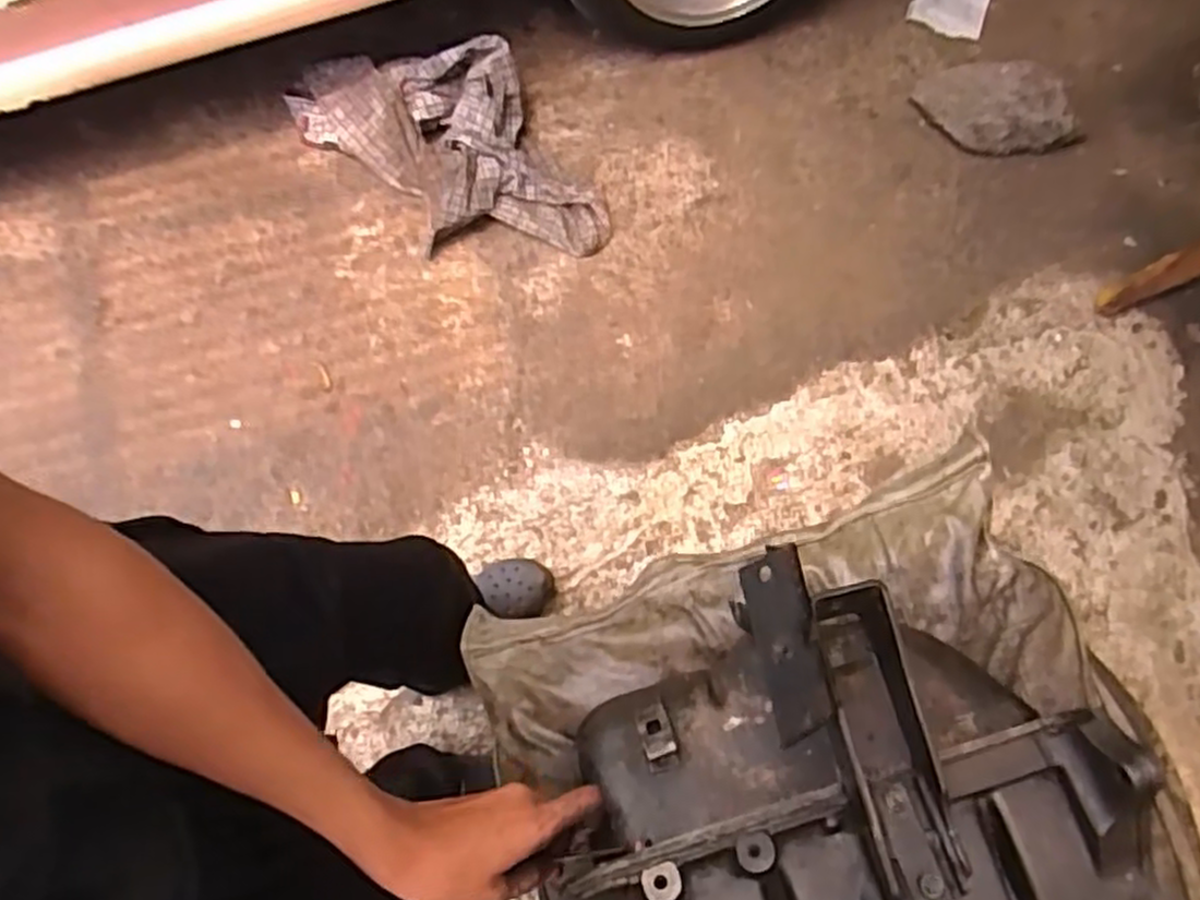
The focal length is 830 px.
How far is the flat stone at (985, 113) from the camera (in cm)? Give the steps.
Opposite edges: (910, 102), (1065, 89)
True size ≈ 26.2 cm
Size in the image = √((1065 − 910)² + (102 − 89)²) = 156 px
Distance = focal length × true size / size in the image = 830 × 26.2 / 156 = 139.4 cm
